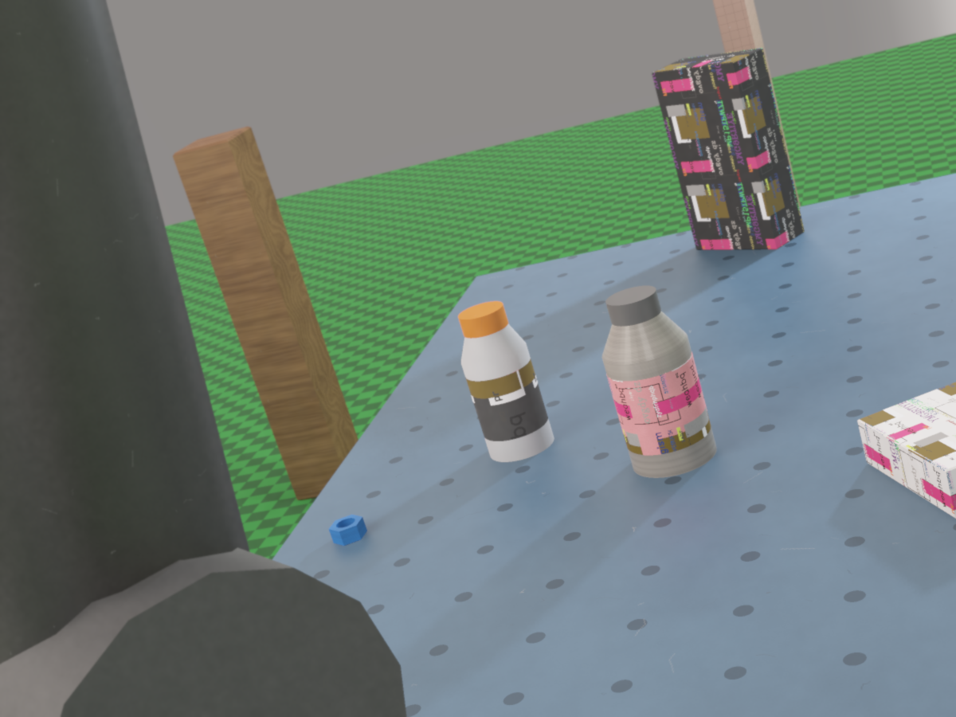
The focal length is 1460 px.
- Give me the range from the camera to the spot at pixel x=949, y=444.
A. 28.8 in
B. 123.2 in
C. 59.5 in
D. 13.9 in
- A. 28.8 in
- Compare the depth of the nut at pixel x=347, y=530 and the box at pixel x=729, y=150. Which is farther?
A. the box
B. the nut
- A. the box
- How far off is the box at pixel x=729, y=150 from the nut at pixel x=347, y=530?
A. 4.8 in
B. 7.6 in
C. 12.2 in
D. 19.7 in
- D. 19.7 in
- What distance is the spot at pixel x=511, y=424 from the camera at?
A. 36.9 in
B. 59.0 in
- A. 36.9 in
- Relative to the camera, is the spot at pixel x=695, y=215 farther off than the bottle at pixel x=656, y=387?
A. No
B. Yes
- B. Yes
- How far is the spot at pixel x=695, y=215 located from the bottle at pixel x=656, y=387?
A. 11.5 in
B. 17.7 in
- B. 17.7 in
